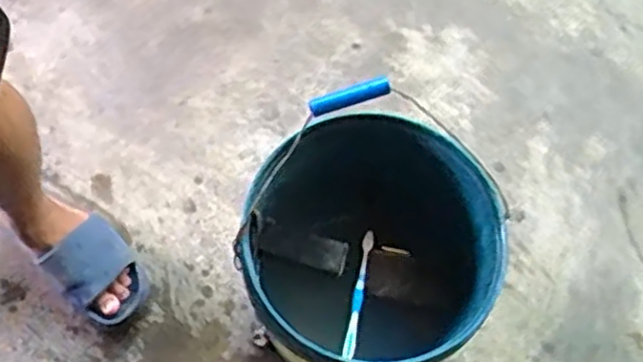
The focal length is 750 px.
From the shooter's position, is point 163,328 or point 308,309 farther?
point 163,328

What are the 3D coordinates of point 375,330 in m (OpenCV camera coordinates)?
(0.071, 0.199, 0.998)

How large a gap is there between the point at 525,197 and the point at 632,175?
0.209 meters

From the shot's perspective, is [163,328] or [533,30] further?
[533,30]

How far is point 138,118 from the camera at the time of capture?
4.325ft

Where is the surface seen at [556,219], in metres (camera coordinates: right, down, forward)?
(0.389, 0.064, 1.260)

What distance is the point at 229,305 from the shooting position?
114.4cm

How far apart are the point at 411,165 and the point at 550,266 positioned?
359 mm

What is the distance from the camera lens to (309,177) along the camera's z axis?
122.8 centimetres

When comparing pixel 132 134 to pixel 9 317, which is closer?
pixel 9 317

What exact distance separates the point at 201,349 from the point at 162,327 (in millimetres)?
69

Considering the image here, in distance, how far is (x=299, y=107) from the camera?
131.4 cm

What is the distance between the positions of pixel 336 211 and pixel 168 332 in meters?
0.326

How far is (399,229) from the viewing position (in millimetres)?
1124

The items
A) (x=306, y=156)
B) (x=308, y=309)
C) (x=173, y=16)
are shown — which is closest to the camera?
(x=308, y=309)

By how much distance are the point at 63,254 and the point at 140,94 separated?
0.361 meters

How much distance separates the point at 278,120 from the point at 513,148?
1.331ft

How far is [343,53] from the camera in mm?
1376

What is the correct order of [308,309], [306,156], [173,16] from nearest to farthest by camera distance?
[308,309] → [306,156] → [173,16]

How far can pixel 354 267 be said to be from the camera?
1.018 metres

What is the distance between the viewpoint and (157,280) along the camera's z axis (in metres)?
1.164

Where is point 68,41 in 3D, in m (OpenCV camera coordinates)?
(-0.485, -0.267, 1.430)

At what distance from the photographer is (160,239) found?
1.179 meters
